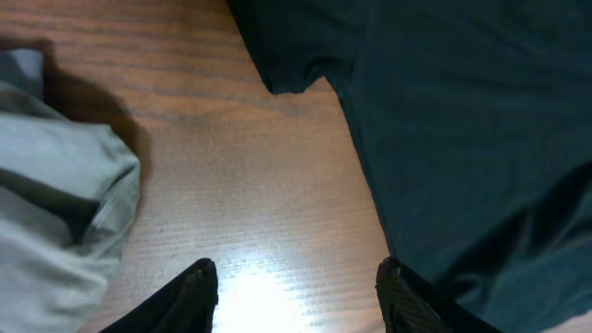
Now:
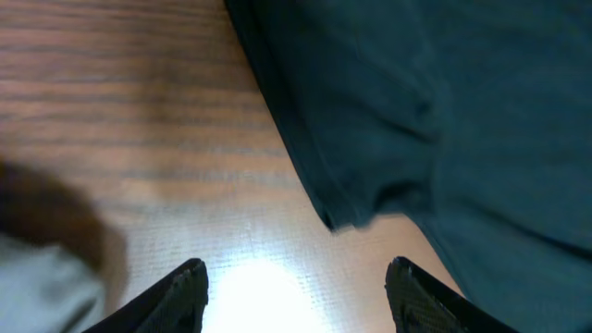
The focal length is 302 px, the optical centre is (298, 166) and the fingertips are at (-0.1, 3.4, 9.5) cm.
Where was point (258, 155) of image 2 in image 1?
[248, 82]
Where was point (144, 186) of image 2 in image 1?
[165, 100]
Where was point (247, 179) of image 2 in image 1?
[240, 100]
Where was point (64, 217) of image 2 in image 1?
[109, 119]
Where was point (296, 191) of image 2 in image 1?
[277, 112]
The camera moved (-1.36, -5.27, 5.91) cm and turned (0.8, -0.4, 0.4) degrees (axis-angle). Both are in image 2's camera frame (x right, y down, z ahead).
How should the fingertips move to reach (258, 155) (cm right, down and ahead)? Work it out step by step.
Same point in image 1: (248, 82)
Lens distortion: small
Corrected for the turn = (248, 82) rotated by (-0.8, 0.4, -0.4) degrees = (250, 87)
Parallax in y = 87 - 155 = -68 px
Pixels from centre = 87 - 166 = -79 px
Depth = (focal length · move down - pixels from centre · move ahead) / parallax = (302 · (-5.27) - (-79) · 5.91) / (-68) = (-1591.54 - (-466.89)) / (-68) = -1124.65 / (-68) = 16.5 cm
Right of the camera = (x - centre x) · depth / focal length = (258 - 298) · 16.5 / 302 = -2.2 cm
Down from the camera = (y - centre y) · depth / focal length = (155 - 166) · 16.5 / 302 = -0.6 cm
Offset = (right, down, depth) - fingertips = (-2.2, -0.6, 16.5) - (-0.1, 3.4, 9.5) = (-2.1, -4.0, 7.0) cm
Is that point where the fingertips would close? no
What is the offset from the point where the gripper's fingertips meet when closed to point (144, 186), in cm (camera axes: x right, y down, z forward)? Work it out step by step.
Same point in image 1: (165, 100)
Lens distortion: small
Corrected for the turn = (165, 100) rotated by (-0.8, 0.4, -0.4) degrees = (167, 106)
Parallax in y = 106 - 186 = -80 px
Pixels from centre = 106 - 166 = -60 px
Depth = (focal length · move down - pixels from centre · move ahead) / parallax = (302 · (-5.27) - (-60) · 5.91) / (-80) = (-1591.54 - (-354.6)) / (-80) = -1236.94 / (-80) = 15.5 cm
Right of the camera = (x - centre x) · depth / focal length = (144 - 298) · 15.5 / 302 = -7.9 cm
Down from the camera = (y - centre y) · depth / focal length = (186 - 166) · 15.5 / 302 = 1.0 cm
Offset = (right, down, depth) - fingertips = (-7.9, 1.0, 15.5) - (-0.1, 3.4, 9.5) = (-7.8, -2.4, 6.0) cm
Is that point where the fingertips would close? no
